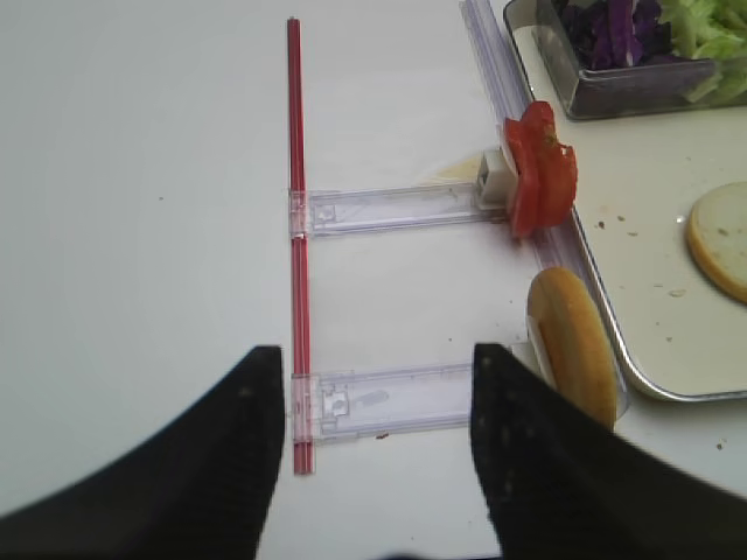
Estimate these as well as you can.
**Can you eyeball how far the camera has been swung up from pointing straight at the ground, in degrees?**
30

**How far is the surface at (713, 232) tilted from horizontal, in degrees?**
4

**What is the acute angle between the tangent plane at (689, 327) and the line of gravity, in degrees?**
90

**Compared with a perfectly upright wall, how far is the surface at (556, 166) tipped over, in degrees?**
44

